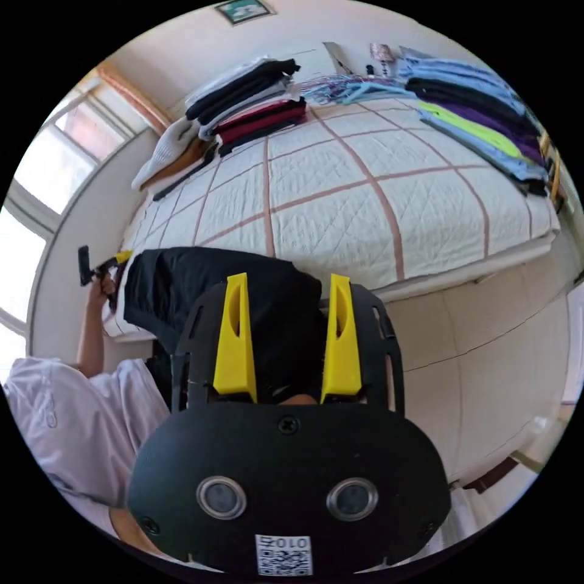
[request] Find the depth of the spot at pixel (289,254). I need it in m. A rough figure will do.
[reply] Around 0.26 metres
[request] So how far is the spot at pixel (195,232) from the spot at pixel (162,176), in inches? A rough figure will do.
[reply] Around 21 inches
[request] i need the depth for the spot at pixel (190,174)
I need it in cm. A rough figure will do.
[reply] Around 55 centimetres
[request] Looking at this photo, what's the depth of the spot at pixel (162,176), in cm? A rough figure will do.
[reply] Around 50 centimetres
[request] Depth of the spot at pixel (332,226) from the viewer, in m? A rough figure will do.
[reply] Around 0.24 metres
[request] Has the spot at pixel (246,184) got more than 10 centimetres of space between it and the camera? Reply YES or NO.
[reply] YES
